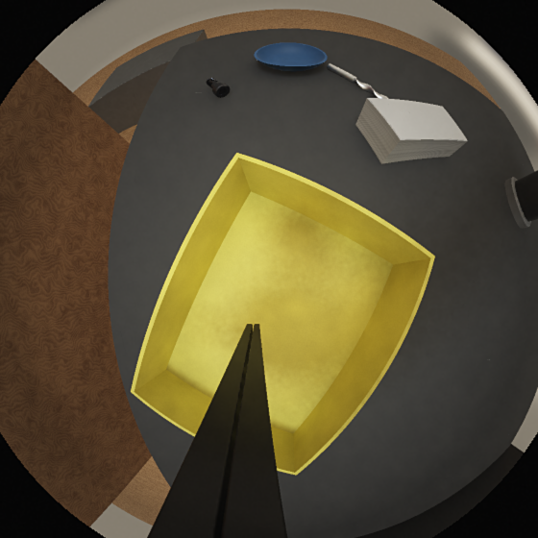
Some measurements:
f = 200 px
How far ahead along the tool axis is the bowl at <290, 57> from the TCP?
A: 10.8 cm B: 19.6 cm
A
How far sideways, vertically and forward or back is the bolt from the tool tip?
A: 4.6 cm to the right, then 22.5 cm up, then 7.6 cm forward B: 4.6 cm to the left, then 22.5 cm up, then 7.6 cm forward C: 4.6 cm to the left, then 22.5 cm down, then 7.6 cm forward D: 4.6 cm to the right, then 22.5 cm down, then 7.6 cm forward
B
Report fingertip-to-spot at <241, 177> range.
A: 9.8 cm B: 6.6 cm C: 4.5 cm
A
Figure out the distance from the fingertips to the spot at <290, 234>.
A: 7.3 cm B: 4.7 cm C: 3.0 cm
A
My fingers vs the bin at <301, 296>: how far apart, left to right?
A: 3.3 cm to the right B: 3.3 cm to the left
A
